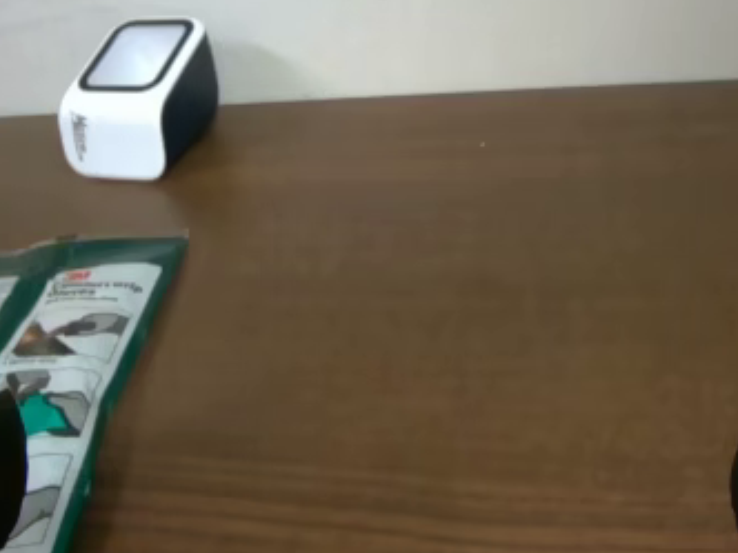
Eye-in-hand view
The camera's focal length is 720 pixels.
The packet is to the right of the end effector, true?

No.

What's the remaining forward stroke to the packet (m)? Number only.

0.228

